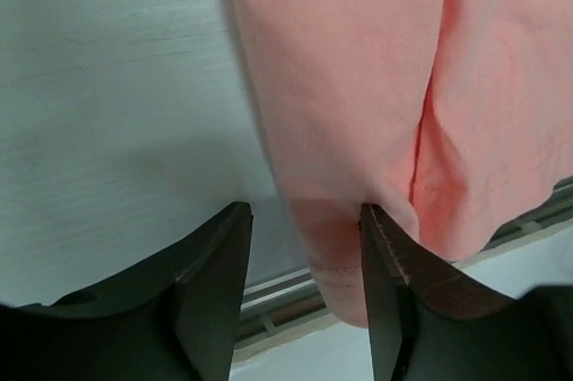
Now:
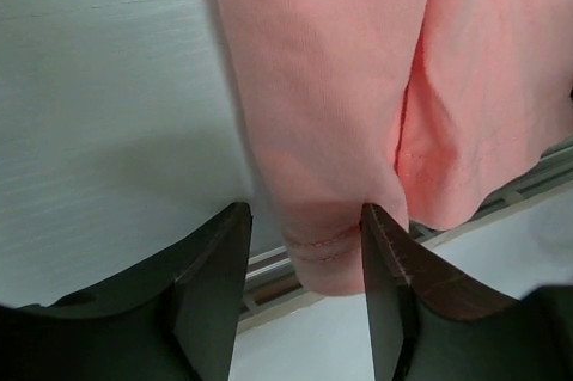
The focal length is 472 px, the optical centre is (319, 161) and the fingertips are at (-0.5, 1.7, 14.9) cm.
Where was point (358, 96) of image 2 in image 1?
[370, 135]
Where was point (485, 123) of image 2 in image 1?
[495, 158]
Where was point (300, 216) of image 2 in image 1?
[323, 241]
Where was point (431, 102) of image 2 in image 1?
[441, 139]
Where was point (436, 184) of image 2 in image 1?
[447, 216]
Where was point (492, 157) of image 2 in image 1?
[504, 189]
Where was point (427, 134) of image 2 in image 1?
[439, 169]
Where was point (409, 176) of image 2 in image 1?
[423, 206]
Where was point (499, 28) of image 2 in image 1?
[509, 68]
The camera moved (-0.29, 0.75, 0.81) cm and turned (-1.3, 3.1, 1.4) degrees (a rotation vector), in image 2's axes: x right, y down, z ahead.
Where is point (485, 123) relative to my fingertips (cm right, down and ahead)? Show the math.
In image 1: (495, 158)
Lens distortion: small
Corrected for the turn = (495, 158) rotated by (1.3, -3.1, -1.4) degrees = (466, 144)
Parallax in y = 144 - 123 = 21 px
Pixels from centre = 144 - 161 = -17 px
Depth = (focal length × move down - pixels from centre × move ahead) / parallax = (472 × 0.75 - (-17) × 0.81) / 21 = (354 - (-13.77)) / 21 = 367.77 / 21 = 17.5 cm
Right of the camera = (x - centre x) × depth / focal length = (485 - 319) × 17.5 / 472 = 6.2 cm
Down from the camera = (y - centre y) × depth / focal length = (123 - 161) × 17.5 / 472 = -1.4 cm
From the fingertips = (right, down, depth) - fingertips = (6.2, -1.4, 17.5) - (-0.5, 1.7, 14.9) = (6.7, -3.1, 2.6) cm
Would closing now pinch that exact spot? no
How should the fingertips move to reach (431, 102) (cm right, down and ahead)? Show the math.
In image 1: (441, 139)
Lens distortion: small
Corrected for the turn = (441, 139) rotated by (1.3, -3.1, -1.4) degrees = (414, 126)
Parallax in y = 126 - 102 = 24 px
Pixels from centre = 126 - 161 = -35 px
Depth = (focal length × move down - pixels from centre × move ahead) / parallax = (472 × 0.75 - (-35) × 0.81) / 24 = (354 - (-28.35)) / 24 = 382.35 / 24 = 15.9 cm
Right of the camera = (x - centre x) × depth / focal length = (431 - 319) × 15.9 / 472 = 3.8 cm
Down from the camera = (y - centre y) × depth / focal length = (102 - 161) × 15.9 / 472 = -2.0 cm
From the fingertips = (right, down, depth) - fingertips = (3.8, -2.0, 15.9) - (-0.5, 1.7, 14.9) = (4.3, -3.7, 1.0) cm
Would closing now pinch that exact spot? no
